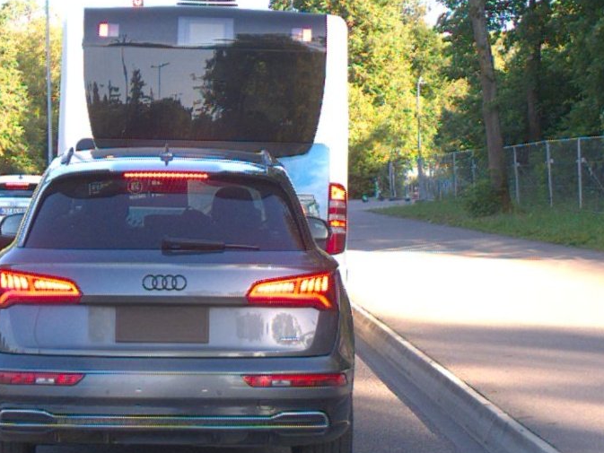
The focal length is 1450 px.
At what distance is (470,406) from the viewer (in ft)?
30.7

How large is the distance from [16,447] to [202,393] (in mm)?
1056

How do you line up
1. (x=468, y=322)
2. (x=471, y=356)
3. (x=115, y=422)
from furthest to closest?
(x=468, y=322)
(x=471, y=356)
(x=115, y=422)

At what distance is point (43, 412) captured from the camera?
643 cm

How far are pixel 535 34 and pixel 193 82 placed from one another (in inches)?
1395

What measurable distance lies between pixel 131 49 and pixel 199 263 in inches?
231

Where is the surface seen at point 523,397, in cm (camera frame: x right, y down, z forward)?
(136, 101, 910)

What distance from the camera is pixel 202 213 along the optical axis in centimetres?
668

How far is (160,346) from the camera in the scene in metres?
6.54

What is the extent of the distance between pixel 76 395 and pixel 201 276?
751 mm

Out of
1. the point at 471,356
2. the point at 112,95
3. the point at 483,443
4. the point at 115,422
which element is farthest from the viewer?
the point at 112,95

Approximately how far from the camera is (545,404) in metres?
8.81

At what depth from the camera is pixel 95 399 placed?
6.47m

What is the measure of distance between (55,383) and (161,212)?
880 mm

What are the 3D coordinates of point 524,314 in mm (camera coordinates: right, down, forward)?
(2107, 795, 14000)

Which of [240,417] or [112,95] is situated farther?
[112,95]

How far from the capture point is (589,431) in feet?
26.1

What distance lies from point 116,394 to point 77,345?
10.6 inches

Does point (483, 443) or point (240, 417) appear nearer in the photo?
point (240, 417)

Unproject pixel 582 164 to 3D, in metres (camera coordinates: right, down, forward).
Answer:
(7.80, -1.66, 40.96)

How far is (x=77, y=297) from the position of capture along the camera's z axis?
6566 millimetres

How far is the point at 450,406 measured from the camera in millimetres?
9846

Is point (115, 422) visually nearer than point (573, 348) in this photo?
Yes
